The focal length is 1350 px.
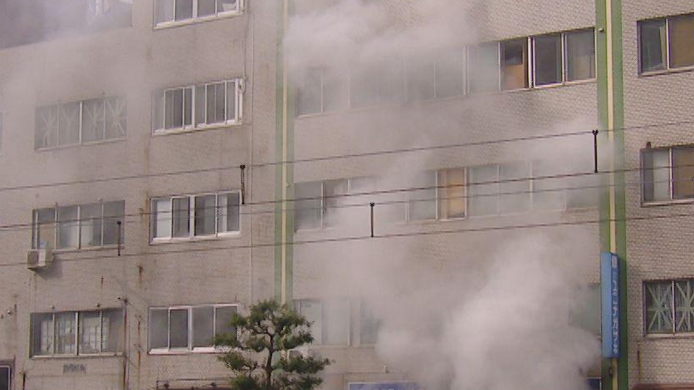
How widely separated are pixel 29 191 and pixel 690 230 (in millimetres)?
20712

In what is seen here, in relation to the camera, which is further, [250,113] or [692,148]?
[250,113]

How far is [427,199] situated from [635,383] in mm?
7056

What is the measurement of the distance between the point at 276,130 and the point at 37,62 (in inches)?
372

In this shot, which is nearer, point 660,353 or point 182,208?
point 660,353

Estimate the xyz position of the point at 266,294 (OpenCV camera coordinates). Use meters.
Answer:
(-2.19, 2.70, 36.45)

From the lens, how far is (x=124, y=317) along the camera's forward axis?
3929 cm

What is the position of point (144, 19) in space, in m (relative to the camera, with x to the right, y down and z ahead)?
(-6.03, -5.21, 40.27)

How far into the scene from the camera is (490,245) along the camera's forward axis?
32917mm

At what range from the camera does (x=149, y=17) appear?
132ft

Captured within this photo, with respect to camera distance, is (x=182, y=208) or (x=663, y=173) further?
(x=182, y=208)

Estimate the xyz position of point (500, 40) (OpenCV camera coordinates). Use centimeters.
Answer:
(379, -383, 3377)

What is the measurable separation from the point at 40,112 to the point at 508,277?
1744cm

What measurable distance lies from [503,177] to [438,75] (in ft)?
10.8

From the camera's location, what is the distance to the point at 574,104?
32.6m

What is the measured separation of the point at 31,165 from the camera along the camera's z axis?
137 ft

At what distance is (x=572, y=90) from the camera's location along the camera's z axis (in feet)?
107

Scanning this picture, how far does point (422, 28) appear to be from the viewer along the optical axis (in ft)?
114

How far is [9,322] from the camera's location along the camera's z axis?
41.6 meters

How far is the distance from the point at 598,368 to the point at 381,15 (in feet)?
36.2

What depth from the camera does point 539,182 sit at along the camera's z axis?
3249cm
